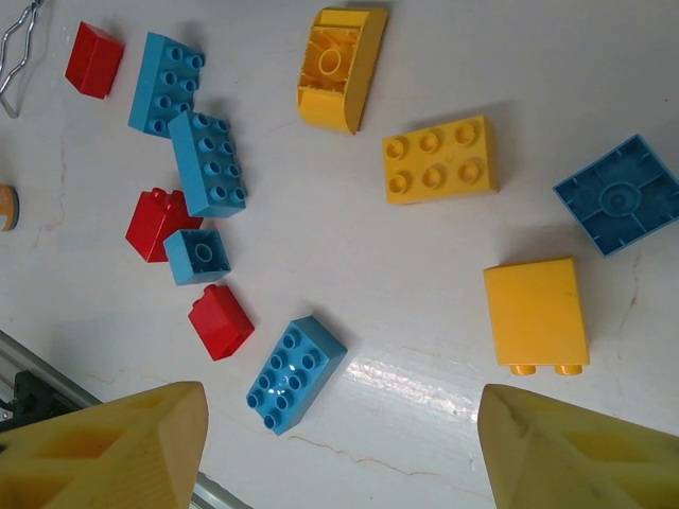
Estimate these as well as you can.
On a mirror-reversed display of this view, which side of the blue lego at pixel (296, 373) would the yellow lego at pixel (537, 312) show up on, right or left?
left
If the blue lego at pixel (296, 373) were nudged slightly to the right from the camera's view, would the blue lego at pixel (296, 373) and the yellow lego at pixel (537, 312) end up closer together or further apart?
closer together
